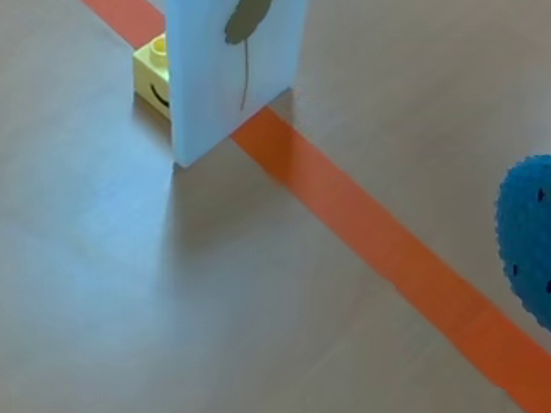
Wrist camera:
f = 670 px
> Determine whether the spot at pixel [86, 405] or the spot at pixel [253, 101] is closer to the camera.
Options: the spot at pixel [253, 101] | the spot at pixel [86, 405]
the spot at pixel [86, 405]
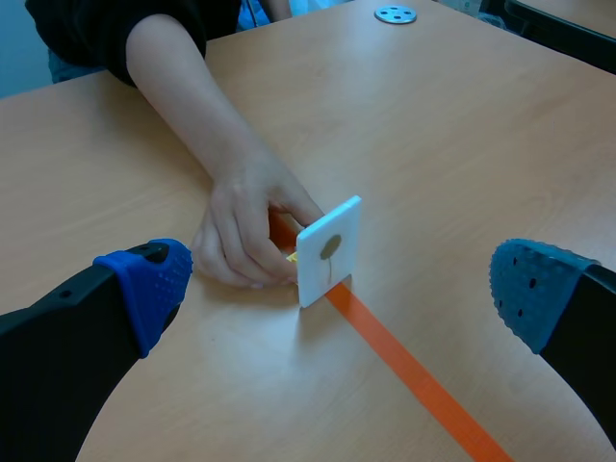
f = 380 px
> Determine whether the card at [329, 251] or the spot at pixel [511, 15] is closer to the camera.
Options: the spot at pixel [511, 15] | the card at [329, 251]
the card at [329, 251]
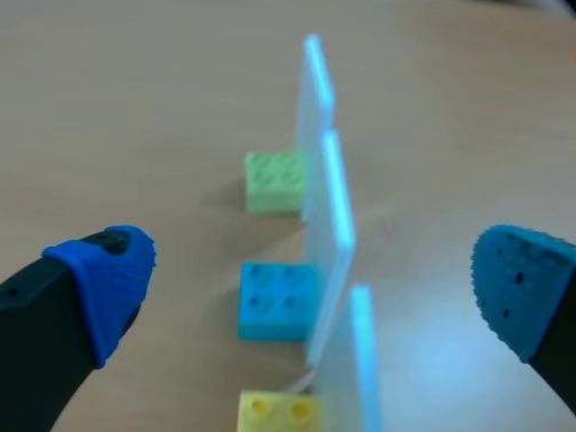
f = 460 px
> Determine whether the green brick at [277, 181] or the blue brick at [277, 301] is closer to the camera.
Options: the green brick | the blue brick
the blue brick
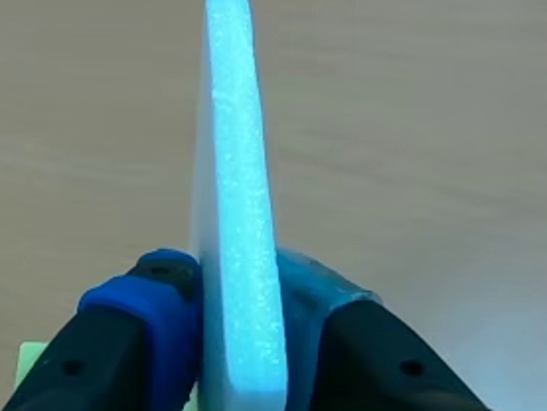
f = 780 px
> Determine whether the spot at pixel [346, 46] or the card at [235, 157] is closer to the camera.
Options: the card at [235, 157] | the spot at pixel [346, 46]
the card at [235, 157]
